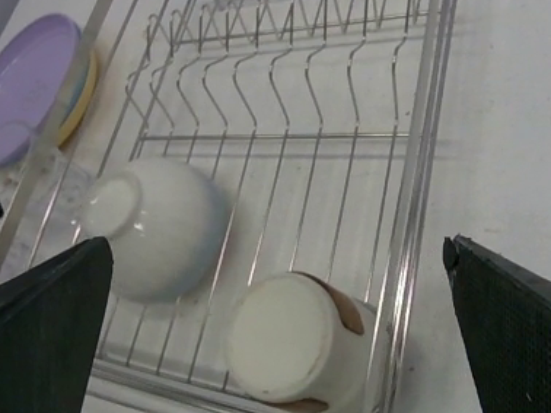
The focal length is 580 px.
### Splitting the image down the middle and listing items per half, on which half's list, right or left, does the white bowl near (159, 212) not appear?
right

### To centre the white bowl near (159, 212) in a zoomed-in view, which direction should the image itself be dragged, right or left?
right

